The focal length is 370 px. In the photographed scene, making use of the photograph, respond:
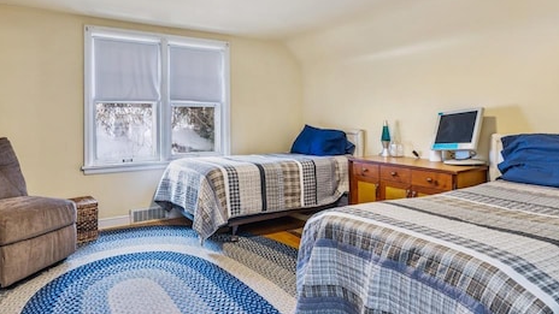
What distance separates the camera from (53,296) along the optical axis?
2228 millimetres

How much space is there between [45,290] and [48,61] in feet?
7.35

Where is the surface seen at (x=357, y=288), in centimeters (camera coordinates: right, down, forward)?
(32, 55, 160)

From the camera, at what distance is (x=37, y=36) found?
3307 millimetres

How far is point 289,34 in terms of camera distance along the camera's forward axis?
4.58m

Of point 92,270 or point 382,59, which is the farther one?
point 382,59

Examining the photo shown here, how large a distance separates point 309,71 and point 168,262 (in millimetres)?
3281

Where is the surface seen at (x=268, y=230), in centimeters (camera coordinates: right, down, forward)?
(-13, 76, 388)

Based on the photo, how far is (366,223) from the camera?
64.3 inches

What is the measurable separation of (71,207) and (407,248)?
2.48 meters

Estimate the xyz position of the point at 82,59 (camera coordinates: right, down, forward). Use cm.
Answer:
(-203, -100, 356)

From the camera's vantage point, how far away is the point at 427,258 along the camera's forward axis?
137 centimetres

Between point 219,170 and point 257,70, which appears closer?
point 219,170

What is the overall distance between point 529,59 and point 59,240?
3801 mm

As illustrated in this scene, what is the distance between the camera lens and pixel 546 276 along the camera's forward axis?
1184 millimetres

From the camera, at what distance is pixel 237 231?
3.73 m

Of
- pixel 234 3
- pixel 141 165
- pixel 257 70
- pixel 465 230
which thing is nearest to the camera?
pixel 465 230

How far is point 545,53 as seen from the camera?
2900 millimetres

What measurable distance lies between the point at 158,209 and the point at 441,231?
10.8 feet

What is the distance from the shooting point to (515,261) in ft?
4.07

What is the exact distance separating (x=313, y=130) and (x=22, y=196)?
10.7 ft

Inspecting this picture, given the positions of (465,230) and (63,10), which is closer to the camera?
(465,230)

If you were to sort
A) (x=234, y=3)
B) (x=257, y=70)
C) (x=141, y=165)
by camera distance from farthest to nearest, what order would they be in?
1. (x=257, y=70)
2. (x=141, y=165)
3. (x=234, y=3)
